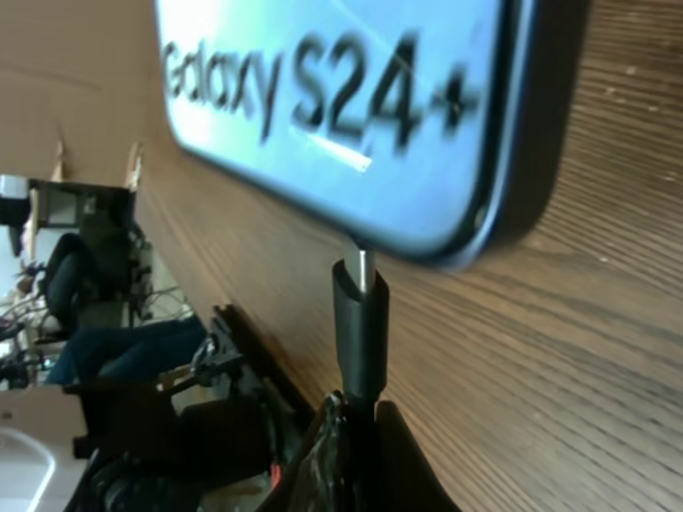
The point at (9, 316) vs the point at (392, 349), which is nearer the lens?
the point at (392, 349)
Is distance camera to the point at (100, 49) smaller than 53 cm?
nope
So which is further, the point at (292, 309) or the point at (130, 288)?
the point at (130, 288)
Now find how far the point at (100, 49) is from the point at (130, 288). Answer in cm.
about 293.9 cm
